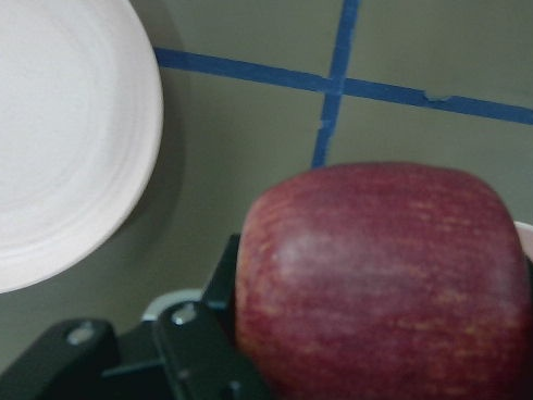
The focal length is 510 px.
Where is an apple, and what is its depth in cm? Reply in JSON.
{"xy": [383, 285], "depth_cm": 10.6}
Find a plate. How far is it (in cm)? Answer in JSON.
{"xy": [69, 90], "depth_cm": 27.1}
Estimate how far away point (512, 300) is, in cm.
10.9
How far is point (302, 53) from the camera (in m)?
0.289
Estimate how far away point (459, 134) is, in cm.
31.0
